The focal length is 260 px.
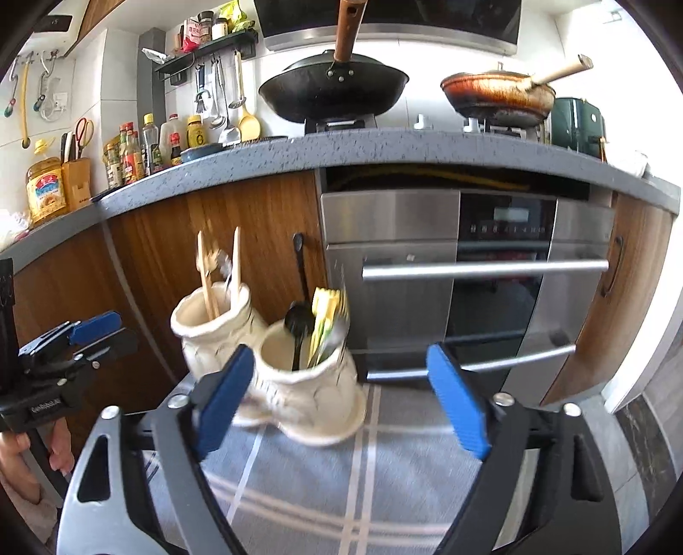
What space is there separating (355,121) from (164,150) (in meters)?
0.651

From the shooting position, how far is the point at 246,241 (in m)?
0.394

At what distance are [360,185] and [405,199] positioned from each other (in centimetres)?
6.9

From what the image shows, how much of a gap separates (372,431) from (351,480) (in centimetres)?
6.4

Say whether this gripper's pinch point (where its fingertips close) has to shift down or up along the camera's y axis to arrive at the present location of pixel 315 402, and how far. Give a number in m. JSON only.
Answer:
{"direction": "down", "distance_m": 0.065}

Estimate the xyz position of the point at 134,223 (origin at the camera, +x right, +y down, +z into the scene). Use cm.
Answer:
(-39.7, -11.1, 38.9)

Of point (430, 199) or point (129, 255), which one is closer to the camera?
point (430, 199)

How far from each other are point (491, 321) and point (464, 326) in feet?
0.193

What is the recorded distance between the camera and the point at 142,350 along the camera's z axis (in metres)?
0.497

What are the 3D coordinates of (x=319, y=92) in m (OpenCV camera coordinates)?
(-0.037, -0.363, 0.415)

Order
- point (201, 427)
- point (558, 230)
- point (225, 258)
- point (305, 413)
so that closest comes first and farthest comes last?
point (201, 427) → point (305, 413) → point (225, 258) → point (558, 230)

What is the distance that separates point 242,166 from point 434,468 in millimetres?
421

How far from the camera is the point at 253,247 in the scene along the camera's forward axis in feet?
1.306

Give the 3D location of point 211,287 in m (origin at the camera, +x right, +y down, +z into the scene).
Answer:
(-0.136, 0.008, 0.259)

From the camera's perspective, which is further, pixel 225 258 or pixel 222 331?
pixel 225 258

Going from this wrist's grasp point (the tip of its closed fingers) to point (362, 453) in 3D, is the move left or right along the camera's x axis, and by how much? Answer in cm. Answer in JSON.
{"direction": "right", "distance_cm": 2.4}

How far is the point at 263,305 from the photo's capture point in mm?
448

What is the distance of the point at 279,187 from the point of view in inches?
13.83

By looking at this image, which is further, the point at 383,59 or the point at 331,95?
the point at 383,59

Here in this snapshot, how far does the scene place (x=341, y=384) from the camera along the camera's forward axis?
0.213 m

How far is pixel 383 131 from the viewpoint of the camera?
0.279 meters

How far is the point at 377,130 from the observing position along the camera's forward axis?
0.280 meters

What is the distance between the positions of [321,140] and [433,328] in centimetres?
35.8

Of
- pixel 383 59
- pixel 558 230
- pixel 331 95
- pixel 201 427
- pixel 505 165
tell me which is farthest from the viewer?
pixel 383 59

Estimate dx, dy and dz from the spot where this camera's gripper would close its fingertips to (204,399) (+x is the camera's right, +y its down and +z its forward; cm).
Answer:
(-4.5, 0.3, -5.7)

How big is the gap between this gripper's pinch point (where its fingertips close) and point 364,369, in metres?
0.405

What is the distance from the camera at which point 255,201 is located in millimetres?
363
